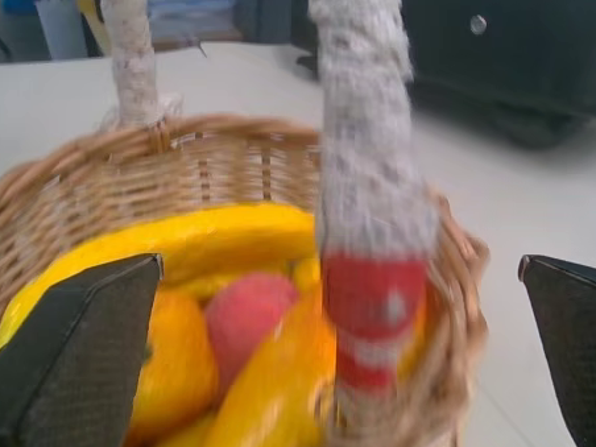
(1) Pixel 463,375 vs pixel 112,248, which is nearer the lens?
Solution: Pixel 463,375.
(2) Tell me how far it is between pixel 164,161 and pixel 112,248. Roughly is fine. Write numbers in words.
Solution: Six centimetres.
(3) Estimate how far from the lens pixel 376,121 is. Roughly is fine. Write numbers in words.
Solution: Eight centimetres.
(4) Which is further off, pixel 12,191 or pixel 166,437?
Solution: Pixel 12,191.
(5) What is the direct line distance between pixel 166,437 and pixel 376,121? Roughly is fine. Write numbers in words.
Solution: Fifteen centimetres.
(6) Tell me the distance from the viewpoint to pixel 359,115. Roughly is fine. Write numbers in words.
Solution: Eight centimetres.
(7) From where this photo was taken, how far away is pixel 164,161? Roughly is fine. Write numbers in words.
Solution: Twenty-six centimetres.
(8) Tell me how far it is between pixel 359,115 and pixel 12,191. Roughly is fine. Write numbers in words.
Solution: Eighteen centimetres.
